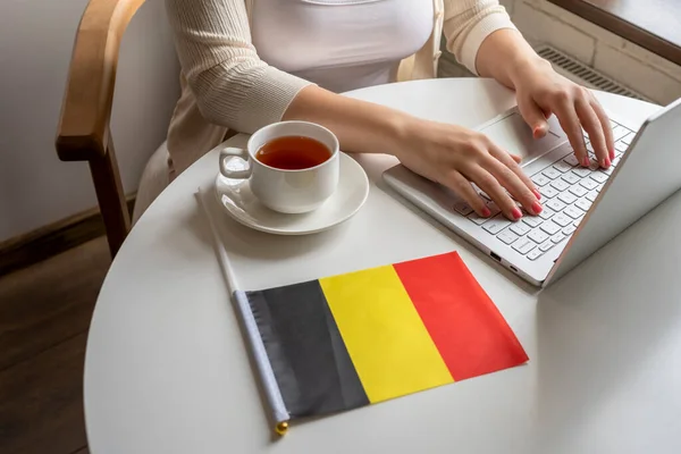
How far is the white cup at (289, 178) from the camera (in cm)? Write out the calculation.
Endpoints: (219, 167), (339, 167)
Physical size ≈ 13.3 cm
Size in pixels = 339 − 219 = 120 px
Focal length ≈ 690 px
Distance from the camera = focal length × physical size ÷ size in pixels = 690 × 13.3 ÷ 120 = 76.5 cm
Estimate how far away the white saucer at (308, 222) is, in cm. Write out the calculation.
Endpoints: (225, 210), (369, 186)
Physical size ≈ 16.9 cm
Size in pixels = √((369 − 225)² + (210 − 186)²) = 146 px
Distance from the camera = focal length × physical size ÷ size in pixels = 690 × 16.9 ÷ 146 = 79.9 cm
